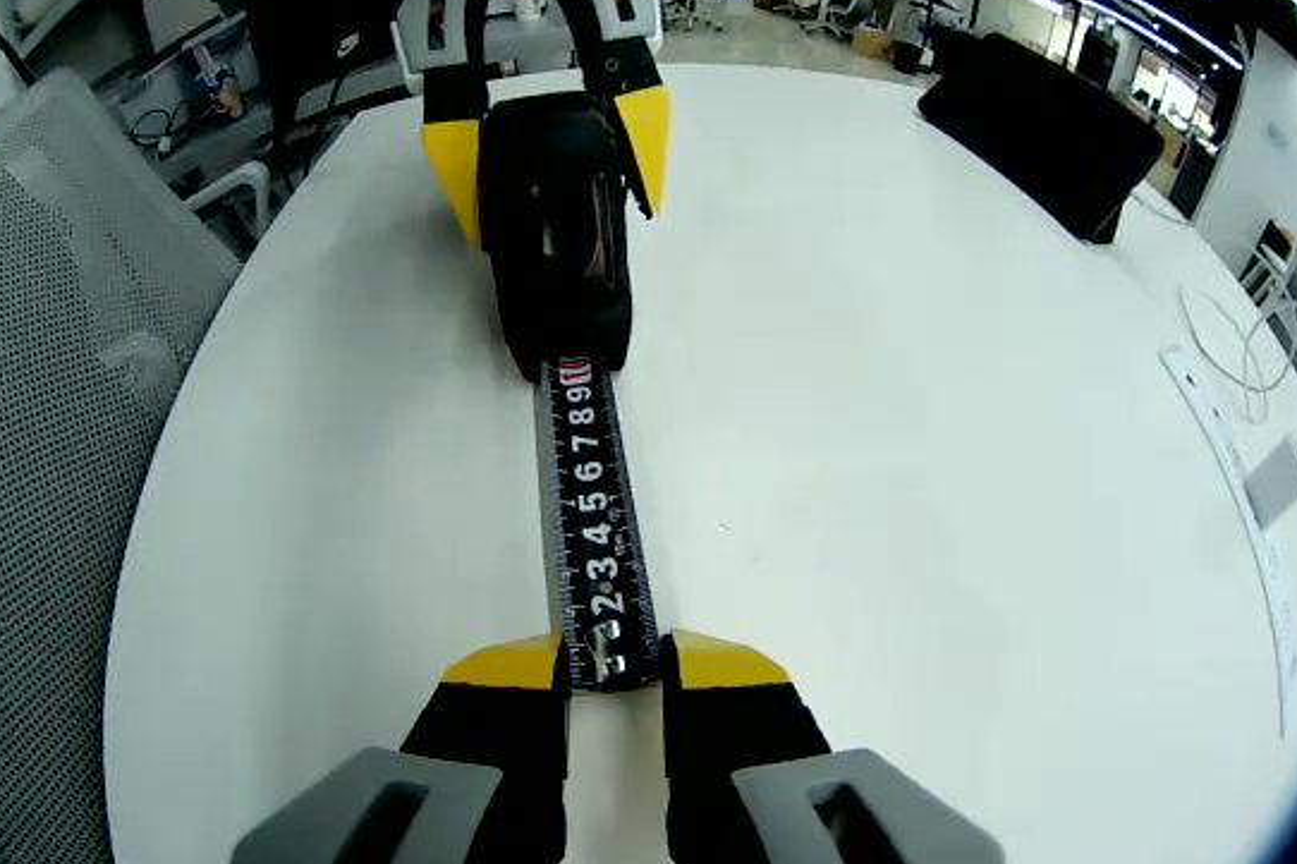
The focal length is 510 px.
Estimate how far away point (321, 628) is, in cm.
12.5
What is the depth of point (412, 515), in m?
0.149
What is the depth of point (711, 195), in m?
0.255
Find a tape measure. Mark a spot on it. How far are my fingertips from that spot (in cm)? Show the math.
Where the fingertips would meet: at (616, 632), depth ≈ 12.5 cm
Tape measure: at (599, 587), depth ≈ 12.8 cm
Forward = object depth - fingertip depth = 12.8 - 12.5 = 0.3 cm
Right of the fingertips ≈ -0.4 cm
Down from the fingertips ≈ -1.2 cm
Total distance = sqrt(forward^2 + right^2 + down^2) = sqrt(0.3^2 + (-0.4)^2 + (-1.2)^2) = 1.3 cm
